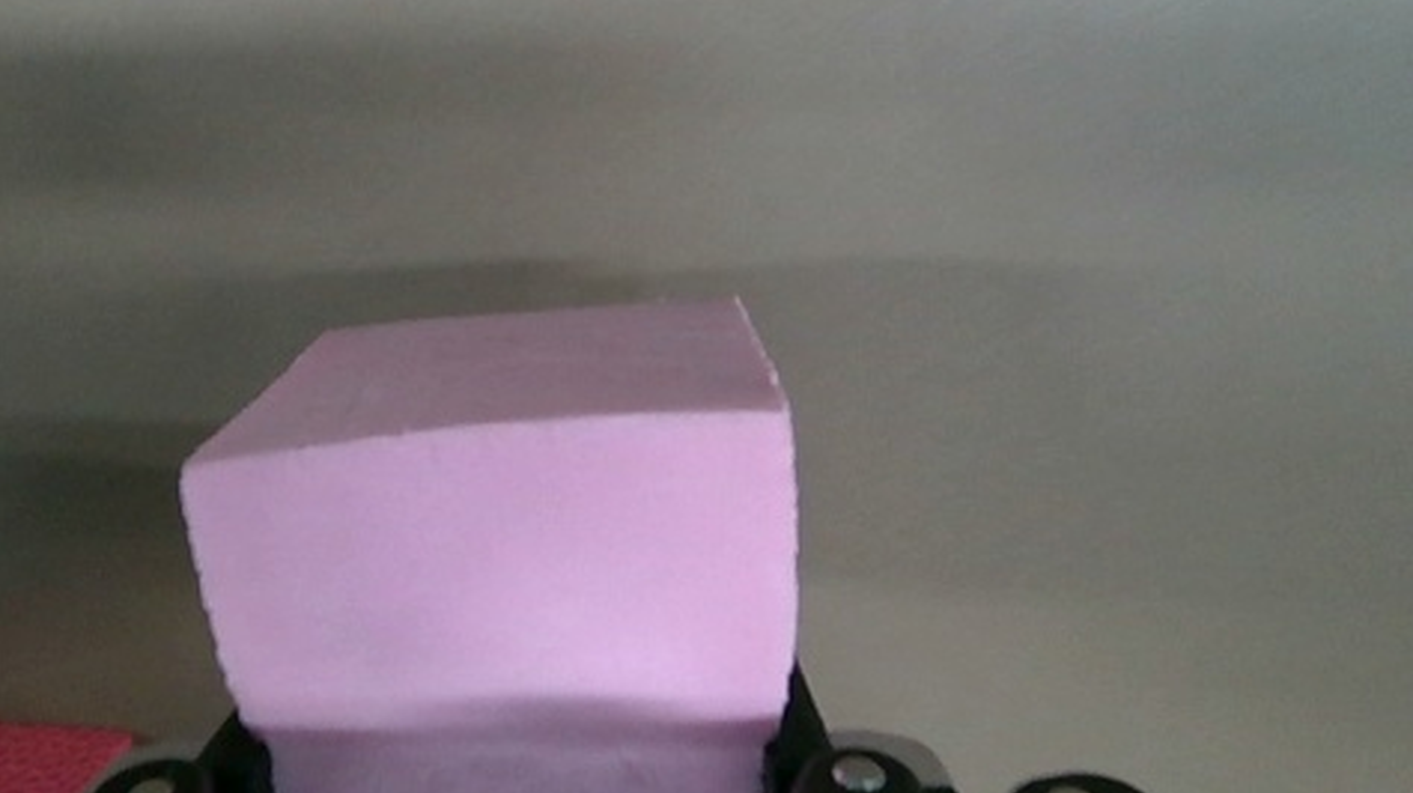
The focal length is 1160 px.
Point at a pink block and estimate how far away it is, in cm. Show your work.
Location: (493, 544)
Opposite edges: (220, 654), (795, 616)
Size in pixels = sqrt((795 - 220)^2 + (654 - 616)^2) = 576 px
Real size: about 6.1 cm
Distance = focal length * real size / size in pixels = 1160 * 6.1 / 576 = 12.3 cm
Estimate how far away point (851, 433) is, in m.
0.23
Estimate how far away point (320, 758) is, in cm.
12.4
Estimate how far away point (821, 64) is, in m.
0.22
